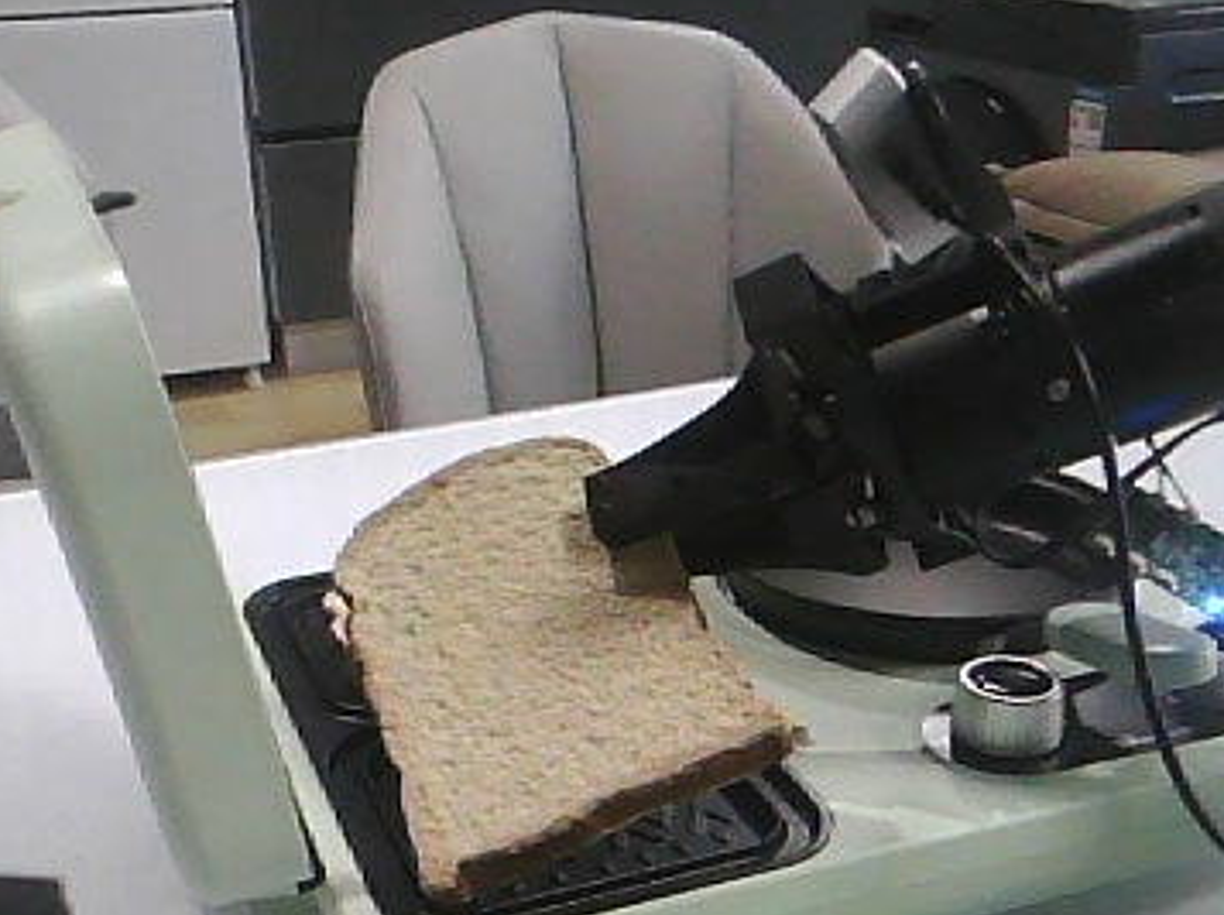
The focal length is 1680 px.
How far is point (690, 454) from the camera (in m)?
0.471
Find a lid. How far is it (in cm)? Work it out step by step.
Location: (94, 412)
Endpoints: (59, 540), (195, 493)
Span in the image = √((195 − 59)² + (540 − 493)²) = 144 px
True span ≈ 3.1 cm
Depth = focal length × true span ÷ span in the image = 1680 × 3.1 ÷ 144 = 36.2 cm
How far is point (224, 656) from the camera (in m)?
0.377
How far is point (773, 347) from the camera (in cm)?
43.7
